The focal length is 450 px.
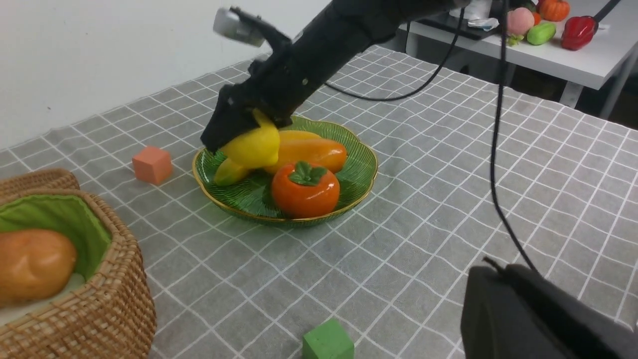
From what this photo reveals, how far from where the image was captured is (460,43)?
122.8 cm

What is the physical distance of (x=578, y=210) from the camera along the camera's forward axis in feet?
2.021

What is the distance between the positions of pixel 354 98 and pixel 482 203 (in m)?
0.340

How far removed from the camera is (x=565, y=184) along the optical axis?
66.4 centimetres

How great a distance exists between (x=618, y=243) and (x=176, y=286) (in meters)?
0.536

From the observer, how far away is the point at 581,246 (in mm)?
560

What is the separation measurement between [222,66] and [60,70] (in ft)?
1.031

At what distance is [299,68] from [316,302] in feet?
0.818

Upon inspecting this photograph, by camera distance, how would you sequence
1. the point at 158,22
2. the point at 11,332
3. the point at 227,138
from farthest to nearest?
the point at 158,22 > the point at 227,138 > the point at 11,332

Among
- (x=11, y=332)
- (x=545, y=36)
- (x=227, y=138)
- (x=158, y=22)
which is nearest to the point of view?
(x=11, y=332)

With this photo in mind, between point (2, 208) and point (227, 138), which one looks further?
point (227, 138)

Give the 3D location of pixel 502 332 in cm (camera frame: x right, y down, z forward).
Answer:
(3.5, 2.9, 8.7)

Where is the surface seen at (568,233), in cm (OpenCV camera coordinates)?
(31.4, 6.2, 57.7)

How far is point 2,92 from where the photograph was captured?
2.081ft

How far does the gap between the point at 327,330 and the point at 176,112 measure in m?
0.512

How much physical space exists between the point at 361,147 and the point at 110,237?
0.379 m

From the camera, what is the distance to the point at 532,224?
588 millimetres

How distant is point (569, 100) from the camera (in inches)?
42.72

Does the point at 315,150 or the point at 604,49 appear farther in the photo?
the point at 604,49

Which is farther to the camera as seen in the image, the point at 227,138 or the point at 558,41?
the point at 558,41

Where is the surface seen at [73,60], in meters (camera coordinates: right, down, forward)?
(-0.379, -0.189, 0.687)

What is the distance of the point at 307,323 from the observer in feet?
1.503

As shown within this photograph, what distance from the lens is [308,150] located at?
61.1 centimetres
